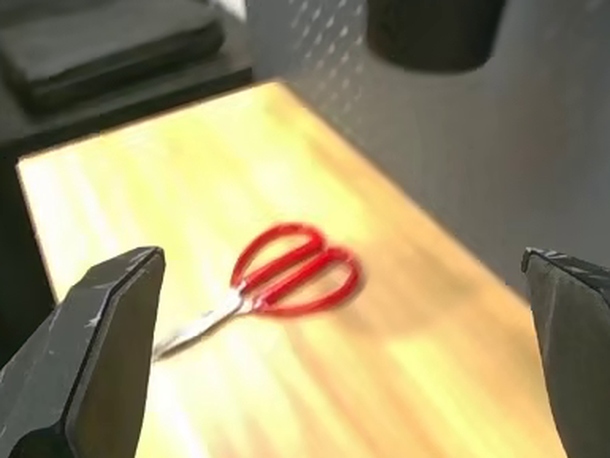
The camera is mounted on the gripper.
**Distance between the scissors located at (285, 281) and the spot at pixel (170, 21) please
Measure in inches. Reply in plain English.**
The real-world distance between the scissors located at (285, 281) and the spot at pixel (170, 21) is approximately 27.4 inches.

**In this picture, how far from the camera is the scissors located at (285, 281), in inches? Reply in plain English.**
The scissors located at (285, 281) lies at roughly 18.2 inches from the camera.

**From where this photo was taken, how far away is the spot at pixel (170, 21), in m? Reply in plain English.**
From the viewpoint of this photo, the spot at pixel (170, 21) is 1.013 meters away.

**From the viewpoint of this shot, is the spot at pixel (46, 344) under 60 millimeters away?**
No

